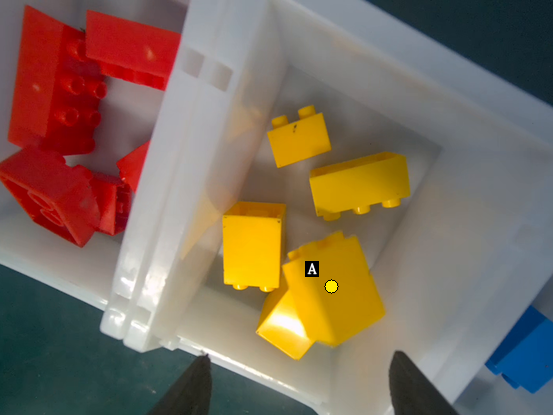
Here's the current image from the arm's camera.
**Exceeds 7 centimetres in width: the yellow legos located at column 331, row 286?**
no

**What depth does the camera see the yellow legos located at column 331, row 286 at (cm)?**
11.7

